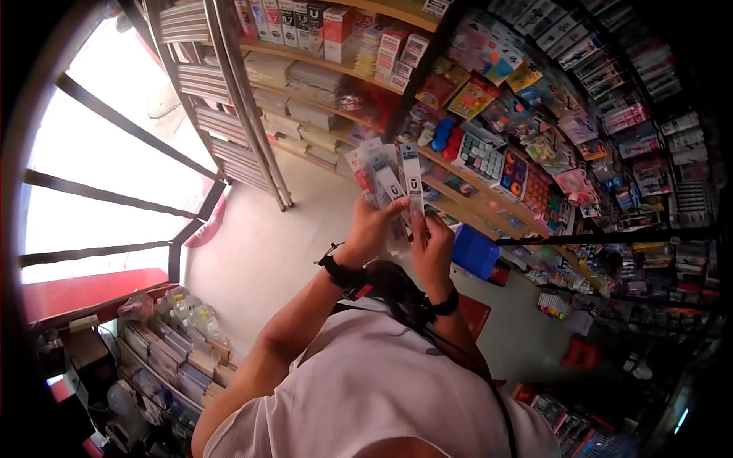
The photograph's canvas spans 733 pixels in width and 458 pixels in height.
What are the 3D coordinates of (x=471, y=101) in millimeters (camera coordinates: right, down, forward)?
(272, -412, 563)

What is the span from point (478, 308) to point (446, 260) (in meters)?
1.70

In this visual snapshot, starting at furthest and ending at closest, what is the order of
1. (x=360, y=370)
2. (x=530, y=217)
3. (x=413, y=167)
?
(x=530, y=217) → (x=413, y=167) → (x=360, y=370)

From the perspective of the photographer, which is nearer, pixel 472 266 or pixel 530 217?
pixel 530 217

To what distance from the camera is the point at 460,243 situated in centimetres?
138.1

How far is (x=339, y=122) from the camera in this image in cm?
93.4

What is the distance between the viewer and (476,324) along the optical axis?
1.72 m

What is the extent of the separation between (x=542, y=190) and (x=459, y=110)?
551 mm

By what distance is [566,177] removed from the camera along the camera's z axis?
0.62m

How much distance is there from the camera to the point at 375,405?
192 mm

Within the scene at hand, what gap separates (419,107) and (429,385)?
2.854 feet

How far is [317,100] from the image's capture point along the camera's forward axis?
0.76 meters

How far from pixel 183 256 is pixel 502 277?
2.44 m

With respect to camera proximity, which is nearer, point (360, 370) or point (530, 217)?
point (360, 370)

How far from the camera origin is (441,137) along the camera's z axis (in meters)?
0.78

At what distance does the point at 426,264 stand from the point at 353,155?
21.0cm

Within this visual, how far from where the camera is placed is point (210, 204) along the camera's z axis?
1.25 meters

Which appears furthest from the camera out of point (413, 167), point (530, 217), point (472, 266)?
point (472, 266)

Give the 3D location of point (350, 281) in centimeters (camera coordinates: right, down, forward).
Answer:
(-4.8, 6.7, 39.6)

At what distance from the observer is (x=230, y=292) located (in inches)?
52.39

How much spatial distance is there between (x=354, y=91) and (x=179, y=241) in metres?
1.45

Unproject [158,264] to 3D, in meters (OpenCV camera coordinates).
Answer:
(-1.486, 0.147, 1.061)

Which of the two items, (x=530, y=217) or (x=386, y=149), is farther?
(x=530, y=217)
